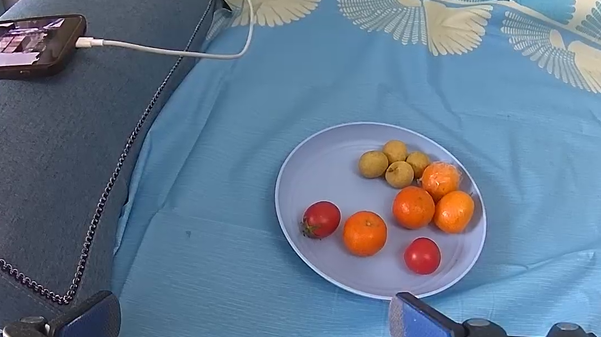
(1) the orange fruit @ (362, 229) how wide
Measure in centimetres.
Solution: 3.6
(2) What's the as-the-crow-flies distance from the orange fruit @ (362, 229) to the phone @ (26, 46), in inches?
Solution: 12.2
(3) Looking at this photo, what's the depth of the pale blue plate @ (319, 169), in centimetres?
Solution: 38.7
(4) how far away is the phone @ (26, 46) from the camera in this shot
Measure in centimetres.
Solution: 27.9
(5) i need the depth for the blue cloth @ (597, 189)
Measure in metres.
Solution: 0.361
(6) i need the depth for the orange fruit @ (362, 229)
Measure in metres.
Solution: 0.321
